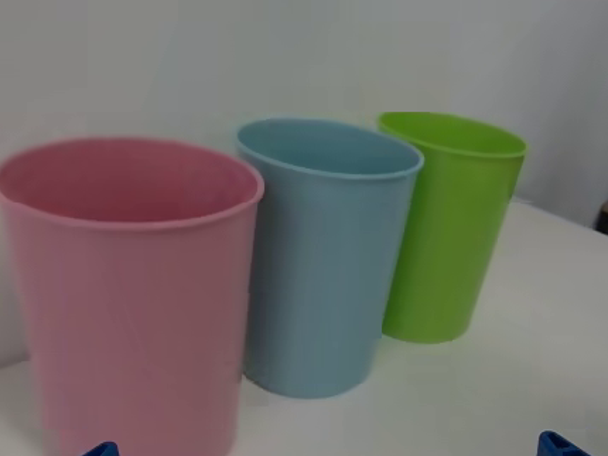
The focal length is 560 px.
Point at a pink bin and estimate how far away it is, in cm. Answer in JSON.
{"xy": [132, 291], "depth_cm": 31.3}
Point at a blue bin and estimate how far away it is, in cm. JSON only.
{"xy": [330, 223], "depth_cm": 43.2}
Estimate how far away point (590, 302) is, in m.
0.770
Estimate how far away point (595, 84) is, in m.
1.159
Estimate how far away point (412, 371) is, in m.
0.584
